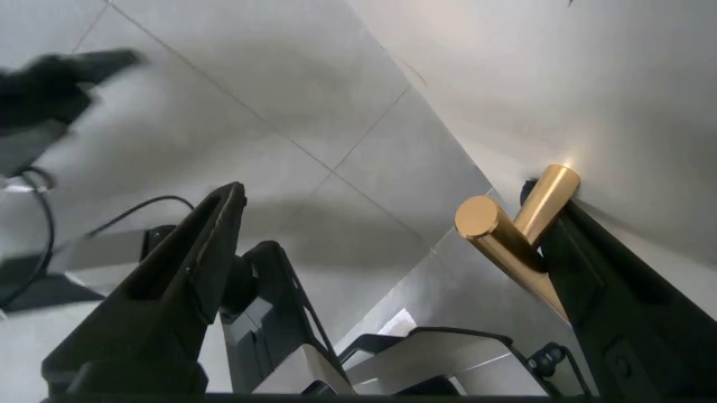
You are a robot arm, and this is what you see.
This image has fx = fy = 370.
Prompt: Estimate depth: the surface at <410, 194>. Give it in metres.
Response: Approximately 0.81 m.

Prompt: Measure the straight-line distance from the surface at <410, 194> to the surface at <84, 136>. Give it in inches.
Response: Roughly 23 in in a straight line.

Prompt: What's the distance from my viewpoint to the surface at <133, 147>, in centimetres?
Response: The depth is 55 cm.

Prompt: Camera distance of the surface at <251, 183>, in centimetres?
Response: 66 cm, roughly.

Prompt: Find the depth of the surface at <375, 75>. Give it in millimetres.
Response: I'd say 621 mm.

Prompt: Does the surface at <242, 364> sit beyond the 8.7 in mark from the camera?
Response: Yes.

